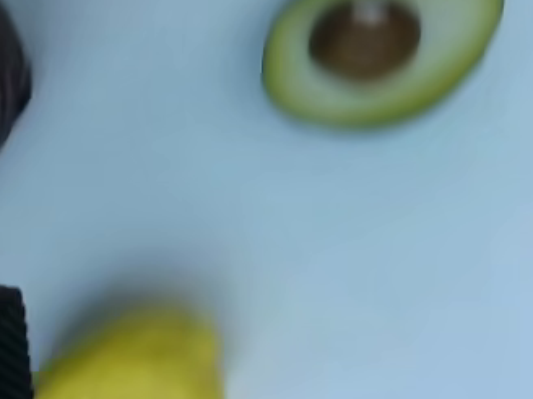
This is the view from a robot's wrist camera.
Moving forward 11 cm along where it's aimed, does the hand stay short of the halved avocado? yes
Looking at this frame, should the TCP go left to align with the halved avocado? no
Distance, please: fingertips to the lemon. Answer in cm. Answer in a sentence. It measures 23.4 cm.
